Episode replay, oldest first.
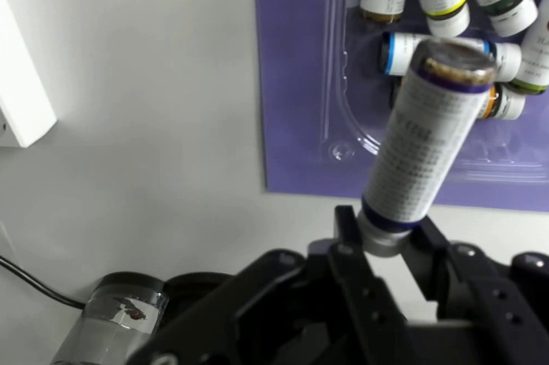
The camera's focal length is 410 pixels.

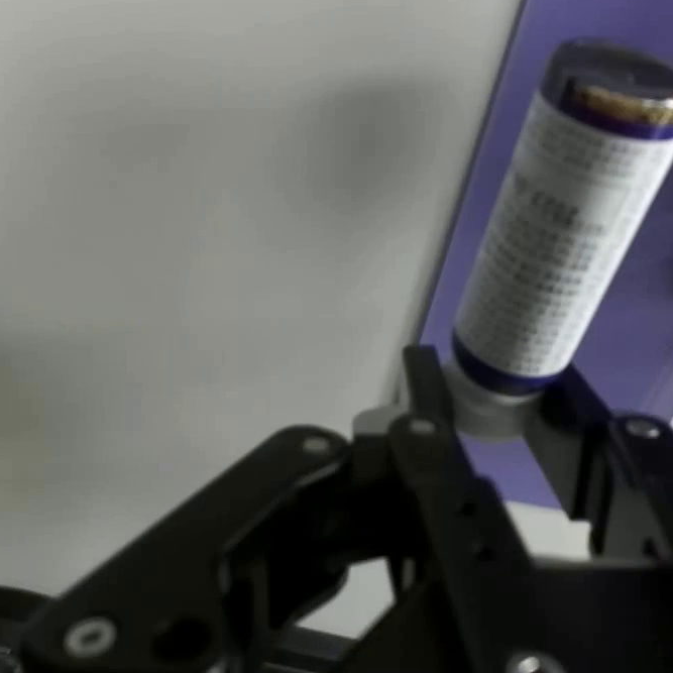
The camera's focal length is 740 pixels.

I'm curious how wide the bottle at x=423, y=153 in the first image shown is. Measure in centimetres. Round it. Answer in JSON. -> {"value_cm": 2}
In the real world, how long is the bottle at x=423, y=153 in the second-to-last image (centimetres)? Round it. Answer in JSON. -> {"value_cm": 8}
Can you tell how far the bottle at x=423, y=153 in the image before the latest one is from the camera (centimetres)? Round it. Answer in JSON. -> {"value_cm": 13}
